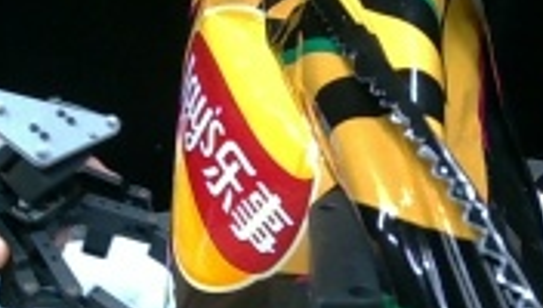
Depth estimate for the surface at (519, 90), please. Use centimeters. 147.5 centimeters
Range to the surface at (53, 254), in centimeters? 38.1 centimeters
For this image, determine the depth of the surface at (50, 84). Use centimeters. 119.3 centimeters
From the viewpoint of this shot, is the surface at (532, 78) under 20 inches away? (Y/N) N
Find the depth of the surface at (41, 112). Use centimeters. 38.0 centimeters
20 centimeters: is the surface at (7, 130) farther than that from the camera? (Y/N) Y
